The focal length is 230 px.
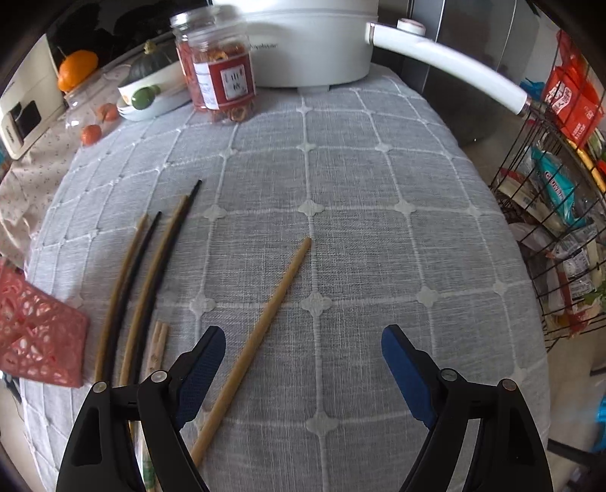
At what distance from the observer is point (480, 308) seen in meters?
0.126

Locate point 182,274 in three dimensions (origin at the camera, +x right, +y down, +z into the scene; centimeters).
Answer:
(-8.3, 0.5, 14.3)

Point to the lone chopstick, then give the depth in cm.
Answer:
[258, 333], 12.5 cm

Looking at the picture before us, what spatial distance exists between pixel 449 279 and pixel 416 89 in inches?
16.54

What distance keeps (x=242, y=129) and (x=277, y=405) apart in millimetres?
241

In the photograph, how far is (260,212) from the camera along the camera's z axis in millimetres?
161

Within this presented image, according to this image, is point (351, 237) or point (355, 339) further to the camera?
point (351, 237)

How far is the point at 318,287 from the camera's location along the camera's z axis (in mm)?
138

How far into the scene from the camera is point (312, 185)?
169mm

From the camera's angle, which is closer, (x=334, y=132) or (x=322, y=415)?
(x=322, y=415)

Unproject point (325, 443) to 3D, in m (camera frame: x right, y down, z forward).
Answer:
(0.011, 0.096, 0.100)

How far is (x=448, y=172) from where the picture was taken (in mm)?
176

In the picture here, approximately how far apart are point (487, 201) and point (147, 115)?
0.427m

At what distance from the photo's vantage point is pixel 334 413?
0.353 feet

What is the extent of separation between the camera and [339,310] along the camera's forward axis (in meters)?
0.132

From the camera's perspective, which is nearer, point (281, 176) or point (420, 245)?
point (420, 245)

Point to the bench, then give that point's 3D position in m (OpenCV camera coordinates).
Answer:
[378, 246], at (0.049, -0.013, 0.148)

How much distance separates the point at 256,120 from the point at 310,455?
28.7 centimetres

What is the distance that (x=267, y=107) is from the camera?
0.219 meters
